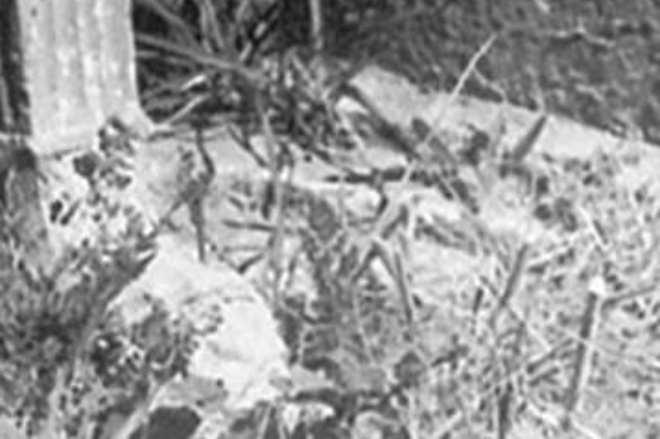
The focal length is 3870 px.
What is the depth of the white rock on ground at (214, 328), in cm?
467.2
